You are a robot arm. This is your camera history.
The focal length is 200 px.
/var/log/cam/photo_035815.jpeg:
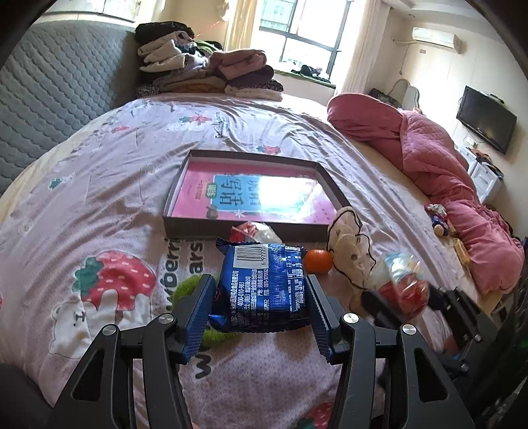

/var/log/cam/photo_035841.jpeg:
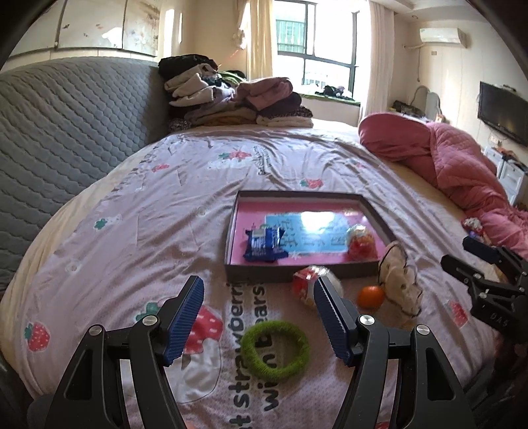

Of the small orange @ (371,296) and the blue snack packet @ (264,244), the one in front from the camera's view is the small orange.
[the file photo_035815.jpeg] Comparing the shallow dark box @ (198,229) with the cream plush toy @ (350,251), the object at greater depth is the shallow dark box.
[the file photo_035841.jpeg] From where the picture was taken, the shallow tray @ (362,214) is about 42.8 cm away.
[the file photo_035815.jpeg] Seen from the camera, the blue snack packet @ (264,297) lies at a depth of 10.6 cm.
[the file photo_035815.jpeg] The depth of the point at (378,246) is 32.5 cm.
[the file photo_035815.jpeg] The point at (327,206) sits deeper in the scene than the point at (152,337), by 31.5 cm.
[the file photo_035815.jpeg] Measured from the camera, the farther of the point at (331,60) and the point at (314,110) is the point at (331,60).
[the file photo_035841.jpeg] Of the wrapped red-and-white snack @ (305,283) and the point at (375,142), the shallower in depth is the wrapped red-and-white snack @ (305,283).
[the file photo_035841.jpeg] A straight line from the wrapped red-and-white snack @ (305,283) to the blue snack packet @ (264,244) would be 10.3 cm long.
